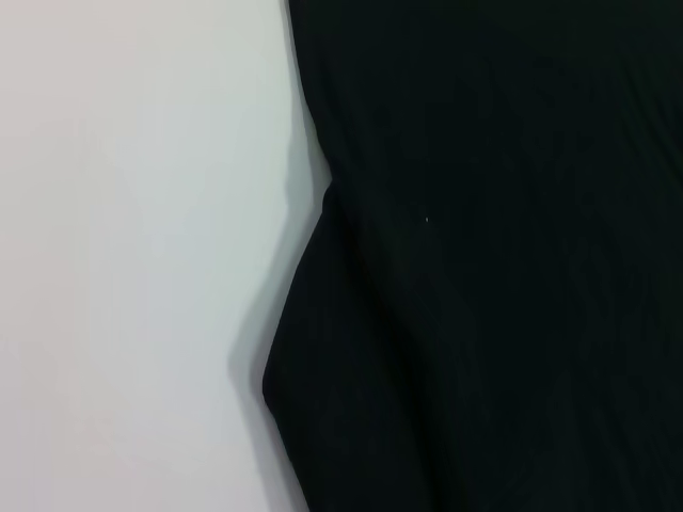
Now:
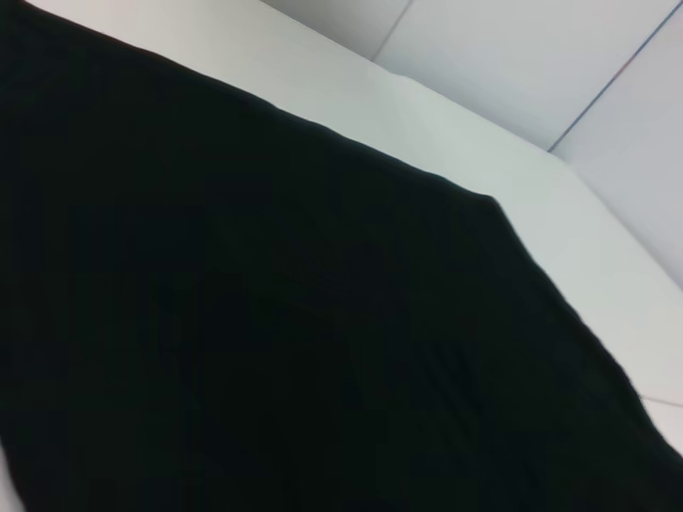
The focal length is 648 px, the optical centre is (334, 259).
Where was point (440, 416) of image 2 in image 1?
[658, 163]
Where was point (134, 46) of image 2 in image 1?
out of view
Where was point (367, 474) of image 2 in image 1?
[595, 195]
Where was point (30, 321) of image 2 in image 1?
[337, 37]
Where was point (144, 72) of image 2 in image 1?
out of view
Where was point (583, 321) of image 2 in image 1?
out of view
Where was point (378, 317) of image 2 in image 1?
[605, 70]
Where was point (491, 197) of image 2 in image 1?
out of view
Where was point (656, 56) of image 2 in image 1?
out of view
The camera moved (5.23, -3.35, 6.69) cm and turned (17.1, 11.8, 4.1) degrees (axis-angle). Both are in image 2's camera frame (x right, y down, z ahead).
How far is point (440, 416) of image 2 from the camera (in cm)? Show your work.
Match in image 1: (658, 163)
Lens distortion: small
Without the rotation = (658, 163) rotated by (-17.1, -11.8, -4.1) degrees = (503, 342)
Disparity in y = 342 - 416 = -74 px
Pixels from centre = 342 - 259 = 83 px
Depth = (focal length * move down - pixels from centre * move ahead) / disparity = (648 * (-3.35) - 83 * 6.69) / (-74) = (-2170.8 - 555.27) / (-74) = -2726.07 / (-74) = 36.8 cm
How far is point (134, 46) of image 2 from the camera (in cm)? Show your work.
Match in image 1: out of view, so can't triangulate
Depth: about 50.0 cm
